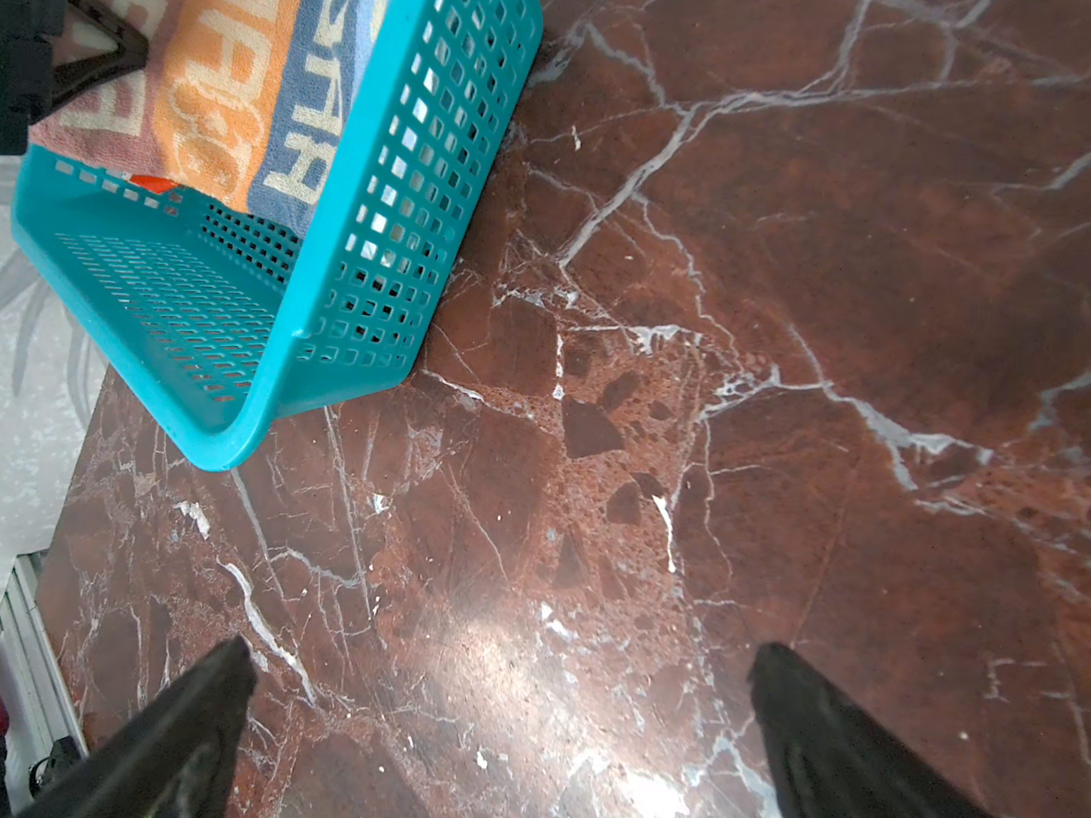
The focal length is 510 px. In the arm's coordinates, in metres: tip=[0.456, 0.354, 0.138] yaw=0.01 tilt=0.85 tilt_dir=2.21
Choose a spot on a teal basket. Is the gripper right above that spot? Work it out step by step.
Teal basket: pixel (244, 323)
Spot straight below the gripper: (665, 565)
Offset right in the picture ≈ -0.226 m
Offset up in the picture ≈ 0.116 m
Picture right, in the arm's axes = (cos(yaw), sin(yaw)) = (cos(0.01), sin(0.01)) = (1.000, 0.010)
Picture up, in the arm's axes = (-sin(yaw), cos(yaw)) = (-0.010, 1.000)
Move = offset right × picture right + offset up × picture up = -0.226 × (1.000, 0.010) + 0.116 × (-0.010, 1.000) = (-0.227, 0.114) m
Target = tip + move = (0.456, 0.354) + (-0.227, 0.114) = (0.229, 0.468) m
Distance to move = √((-0.227)² + 0.114²) = 0.254 m
Lined up (within 0.02 m)? 0.254 ≥ 0.02, so no
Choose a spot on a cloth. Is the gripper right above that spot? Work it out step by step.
Cloth: pixel (229, 116)
Spot straight below the gripper: (665, 565)
Offset right in the picture ≈ -0.223 m
Offset up in the picture ≈ 0.229 m
Picture right, in the arm's axes = (cos(yaw), sin(yaw)) = (cos(0.01), sin(0.01)) = (1.000, 0.010)
Picture up, in the arm's axes = (-sin(yaw), cos(yaw)) = (-0.010, 1.000)
Move = offset right × picture right + offset up × picture up = -0.223 × (1.000, 0.010) + 0.229 × (-0.010, 1.000) = (-0.225, 0.227) m
Target = tip + move = (0.456, 0.354) + (-0.225, 0.227) = (0.231, 0.581) m
Distance to move = √((-0.225)² + 0.227²) = 0.320 m
Lined up (within 0.02 m)? 0.320 ≥ 0.02, so no
